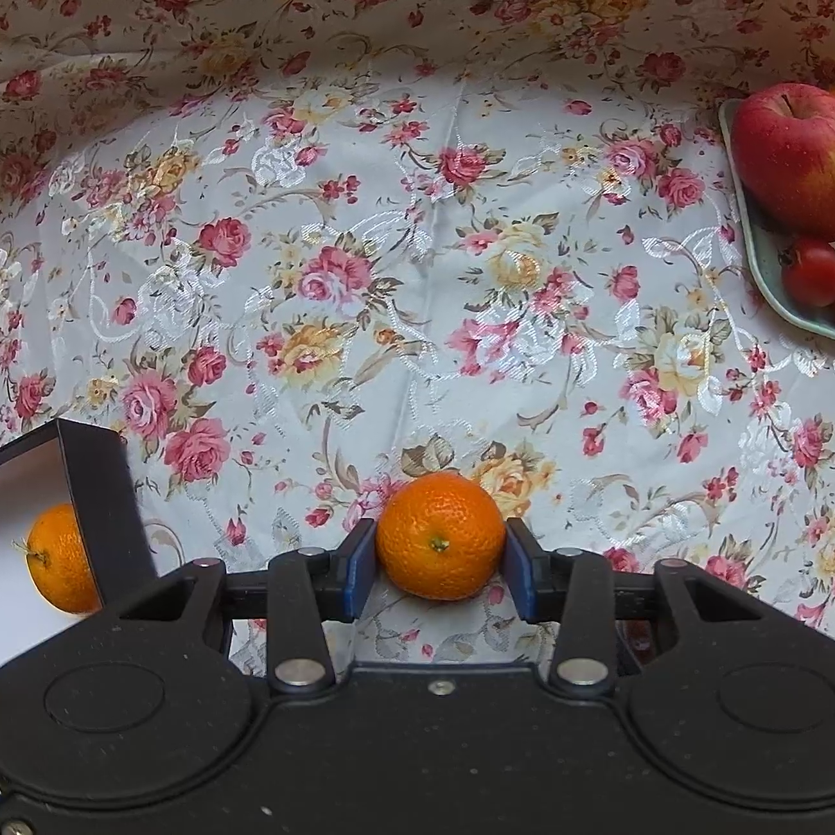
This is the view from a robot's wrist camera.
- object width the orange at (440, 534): 3.7cm
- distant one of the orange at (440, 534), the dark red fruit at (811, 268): the dark red fruit
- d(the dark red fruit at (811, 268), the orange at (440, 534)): 19.7cm
